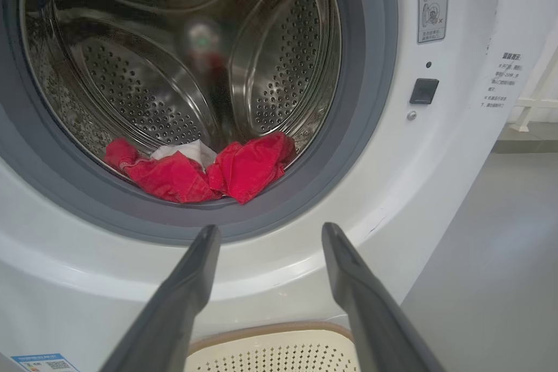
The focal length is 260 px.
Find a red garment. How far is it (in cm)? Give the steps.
Location: (247, 167)
Edge pixels: (125, 173), (284, 167)
Span in pixels = √((284 - 125)² + (173 - 167)²) = 159 px
True span ≈ 19.2 cm
Distance = focal length · true span / span in pixels = 260 · 19.2 / 159 = 31.4 cm
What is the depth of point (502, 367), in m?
0.489
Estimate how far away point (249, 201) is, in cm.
31.8
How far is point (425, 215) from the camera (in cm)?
31.2
